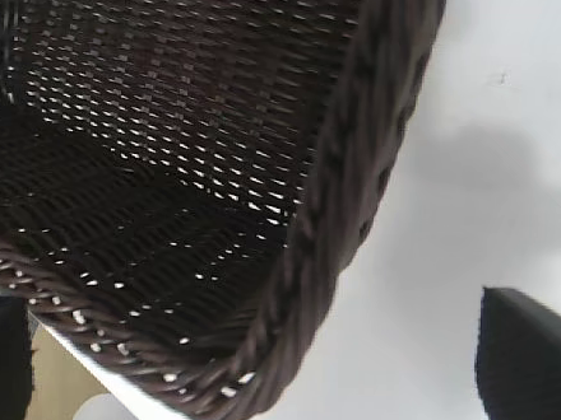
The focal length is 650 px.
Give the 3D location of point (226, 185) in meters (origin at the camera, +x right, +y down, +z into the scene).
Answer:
(-0.028, -0.013, 0.337)

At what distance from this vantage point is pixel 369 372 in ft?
0.994

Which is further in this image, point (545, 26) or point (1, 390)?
point (545, 26)

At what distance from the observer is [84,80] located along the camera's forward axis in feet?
1.258

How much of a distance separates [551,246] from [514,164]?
0.037 m

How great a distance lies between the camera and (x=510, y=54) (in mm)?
290

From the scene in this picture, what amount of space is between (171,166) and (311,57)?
9.5 centimetres

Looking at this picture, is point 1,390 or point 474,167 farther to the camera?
point 474,167

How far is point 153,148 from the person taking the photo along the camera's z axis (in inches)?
14.09

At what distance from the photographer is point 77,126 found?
0.383 meters

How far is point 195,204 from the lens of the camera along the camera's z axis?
339mm

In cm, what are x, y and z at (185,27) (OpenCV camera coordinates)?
(-5.3, -10.2, 35.8)

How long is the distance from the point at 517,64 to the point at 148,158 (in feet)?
0.629

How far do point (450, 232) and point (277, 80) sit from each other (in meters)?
0.115

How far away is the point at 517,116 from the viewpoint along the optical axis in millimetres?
286

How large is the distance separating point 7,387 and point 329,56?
0.248m

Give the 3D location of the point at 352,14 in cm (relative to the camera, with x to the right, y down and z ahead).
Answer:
(3.6, -9.7, 32.2)

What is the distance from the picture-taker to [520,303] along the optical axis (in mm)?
111

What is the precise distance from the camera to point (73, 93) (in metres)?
0.386

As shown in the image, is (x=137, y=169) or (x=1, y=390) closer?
(x=1, y=390)

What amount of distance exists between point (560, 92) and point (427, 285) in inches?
3.89
